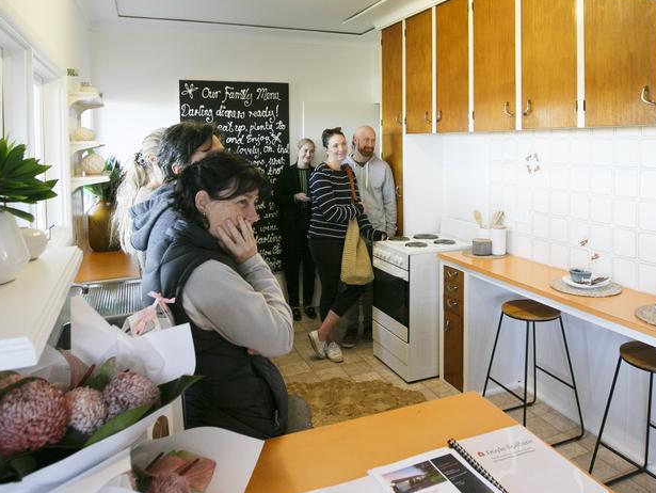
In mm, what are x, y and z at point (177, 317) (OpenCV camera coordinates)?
(-397, 187, 1424)

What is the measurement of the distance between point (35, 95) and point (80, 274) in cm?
94

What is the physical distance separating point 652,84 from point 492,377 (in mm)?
1986

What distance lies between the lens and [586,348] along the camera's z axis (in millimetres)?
2946

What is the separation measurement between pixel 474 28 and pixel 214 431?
291cm

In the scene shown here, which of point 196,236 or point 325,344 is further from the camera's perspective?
point 325,344

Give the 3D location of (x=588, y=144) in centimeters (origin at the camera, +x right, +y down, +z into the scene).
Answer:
(136, -53, 283)

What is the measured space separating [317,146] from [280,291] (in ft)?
11.7

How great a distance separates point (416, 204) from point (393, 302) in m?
0.84

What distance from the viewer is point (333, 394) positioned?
11.4 feet

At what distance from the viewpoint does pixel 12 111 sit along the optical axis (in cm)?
206

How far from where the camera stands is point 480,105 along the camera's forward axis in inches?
124

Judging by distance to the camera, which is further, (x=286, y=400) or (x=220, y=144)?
(x=220, y=144)

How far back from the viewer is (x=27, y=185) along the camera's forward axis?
86cm

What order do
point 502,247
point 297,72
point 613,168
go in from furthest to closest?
point 297,72 > point 502,247 > point 613,168

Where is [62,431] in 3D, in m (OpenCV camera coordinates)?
(-0.33, 0.23, 0.67)

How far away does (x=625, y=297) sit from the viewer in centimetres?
253

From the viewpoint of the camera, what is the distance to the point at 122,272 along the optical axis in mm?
2926

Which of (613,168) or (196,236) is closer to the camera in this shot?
(196,236)

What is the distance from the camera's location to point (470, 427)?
4.61ft

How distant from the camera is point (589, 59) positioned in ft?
7.85

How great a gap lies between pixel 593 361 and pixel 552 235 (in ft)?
2.38

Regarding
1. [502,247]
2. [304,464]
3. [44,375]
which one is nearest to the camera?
[44,375]
